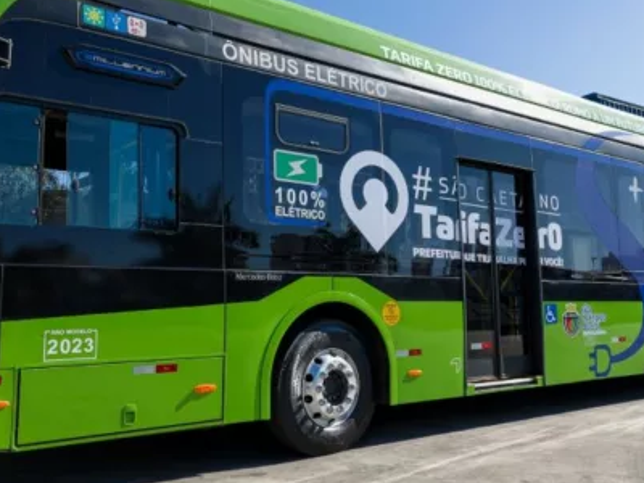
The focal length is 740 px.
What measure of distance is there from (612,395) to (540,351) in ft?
11.0

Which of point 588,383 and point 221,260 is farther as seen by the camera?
point 588,383

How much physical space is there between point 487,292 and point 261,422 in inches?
107

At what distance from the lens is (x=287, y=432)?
5854 mm

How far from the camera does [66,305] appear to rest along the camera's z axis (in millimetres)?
4769

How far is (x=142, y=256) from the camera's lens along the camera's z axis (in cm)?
512

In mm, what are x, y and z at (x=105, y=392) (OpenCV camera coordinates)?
(-1403, 974, 4864)

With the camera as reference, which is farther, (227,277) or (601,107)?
(601,107)

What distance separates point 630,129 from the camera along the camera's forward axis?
10108 mm

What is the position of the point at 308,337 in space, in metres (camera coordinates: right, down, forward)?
(-0.11, 0.77, 5.99)

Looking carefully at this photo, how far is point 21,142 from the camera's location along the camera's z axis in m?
4.75

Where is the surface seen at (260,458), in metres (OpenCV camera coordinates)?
(-0.51, 1.80, 6.25)

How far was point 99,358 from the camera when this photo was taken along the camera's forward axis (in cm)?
485

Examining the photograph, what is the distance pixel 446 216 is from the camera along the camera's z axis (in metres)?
7.24

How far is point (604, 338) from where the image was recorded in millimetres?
8888

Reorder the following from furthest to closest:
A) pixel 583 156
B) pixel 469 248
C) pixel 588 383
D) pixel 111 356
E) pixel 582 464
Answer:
1. pixel 588 383
2. pixel 583 156
3. pixel 469 248
4. pixel 582 464
5. pixel 111 356

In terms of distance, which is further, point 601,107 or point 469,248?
point 601,107

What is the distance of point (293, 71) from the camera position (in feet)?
20.4

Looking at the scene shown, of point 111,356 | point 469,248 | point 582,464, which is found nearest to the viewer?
point 111,356

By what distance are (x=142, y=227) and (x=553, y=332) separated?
4.93 meters

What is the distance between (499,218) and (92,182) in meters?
4.51

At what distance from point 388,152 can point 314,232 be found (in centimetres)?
122

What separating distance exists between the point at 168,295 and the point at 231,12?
2.36 m
